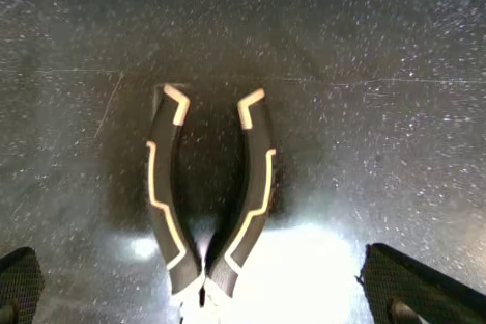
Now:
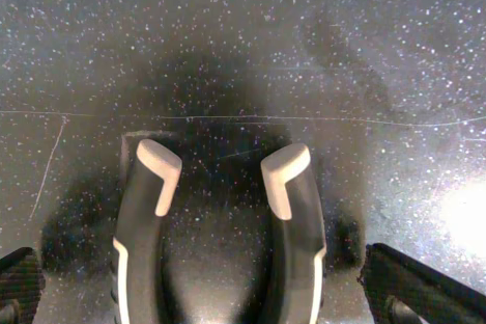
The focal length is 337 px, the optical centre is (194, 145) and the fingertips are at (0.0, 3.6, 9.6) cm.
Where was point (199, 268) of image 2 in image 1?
[199, 173]
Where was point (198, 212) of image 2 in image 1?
[199, 135]
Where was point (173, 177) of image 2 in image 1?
[185, 102]
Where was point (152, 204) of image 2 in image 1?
[172, 118]
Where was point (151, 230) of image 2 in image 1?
[171, 134]
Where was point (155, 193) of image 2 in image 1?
[174, 110]
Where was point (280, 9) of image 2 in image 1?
[250, 14]
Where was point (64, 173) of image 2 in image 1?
[118, 108]
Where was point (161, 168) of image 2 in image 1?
[177, 96]
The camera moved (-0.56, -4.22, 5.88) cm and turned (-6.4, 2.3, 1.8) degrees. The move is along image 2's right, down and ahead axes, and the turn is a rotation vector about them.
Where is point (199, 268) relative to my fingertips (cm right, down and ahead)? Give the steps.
In image 1: (199, 173)
Lens distortion: small
Without the rotation = (199, 173) rotated by (6.4, -2.3, -1.8) degrees = (186, 135)
Parallax in y = 135 - 268 = -133 px
Pixels from centre = 135 - 145 = -10 px
Depth = (focal length * move down - pixels from centre * move ahead) / parallax = (337 * (-4.22) - (-10) * 5.88) / (-133) = (-1422.14 - (-58.8)) / (-133) = -1363.34 / (-133) = 10.3 cm
Right of the camera = (x - centre x) * depth / focal length = (199 - 194) * 10.3 / 337 = 0.2 cm
Down from the camera = (y - centre y) * depth / focal length = (268 - 145) * 10.3 / 337 = 3.8 cm
From the fingertips = (right, down, depth) - fingertips = (0.2, 3.8, 10.3) - (0.0, 3.6, 9.6) = (0.2, 0.2, 0.7) cm
Between the fingers? yes
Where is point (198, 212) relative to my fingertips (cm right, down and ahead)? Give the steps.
In image 1: (199, 135)
Lens distortion: small
Without the rotation = (199, 135) rotated by (6.4, -2.3, -1.8) degrees = (185, 97)
Parallax in y = 97 - 212 = -115 px
Pixels from centre = 97 - 145 = -48 px
Depth = (focal length * move down - pixels from centre * move ahead) / parallax = (337 * (-4.22) - (-48) * 5.88) / (-115) = (-1422.14 - (-282.24)) / (-115) = -1139.9 / (-115) = 9.9 cm
Right of the camera = (x - centre x) * depth / focal length = (198 - 194) * 9.9 / 337 = 0.1 cm
Down from the camera = (y - centre y) * depth / focal length = (212 - 145) * 9.9 / 337 = 2.0 cm
From the fingertips = (right, down, depth) - fingertips = (0.1, 2.0, 9.9) - (0.0, 3.6, 9.6) = (0.1, -1.6, 0.3) cm
Between the fingers? maybe
